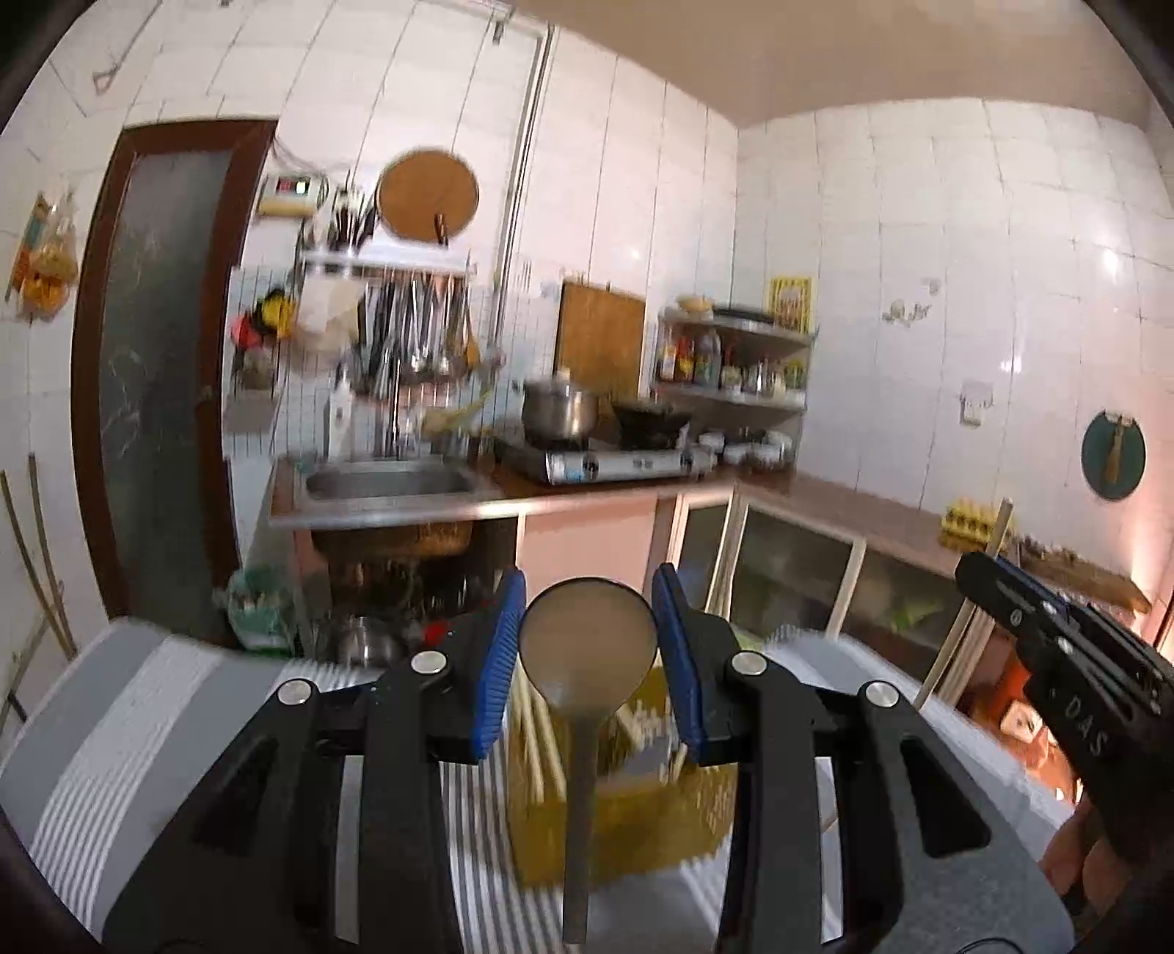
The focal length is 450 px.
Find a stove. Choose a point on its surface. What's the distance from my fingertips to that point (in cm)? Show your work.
Where the fingertips would meet: pixel (585, 586), depth ~ 13.1 cm
Stove: pixel (601, 461), depth ~ 132.9 cm
Forward = object depth - fingertip depth = 132.9 - 13.1 = 119.8 cm
Right of the fingertips ~ 4.5 cm
Down from the fingertips ~ -5.2 cm
Distance = sqrt(forward**2 + right**2 + down**2) = sqrt(119.8**2 + 4.5**2 + (-5.2)**2) = 120.0 cm
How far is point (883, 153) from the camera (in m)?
1.401
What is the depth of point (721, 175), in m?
2.038
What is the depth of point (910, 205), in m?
1.374
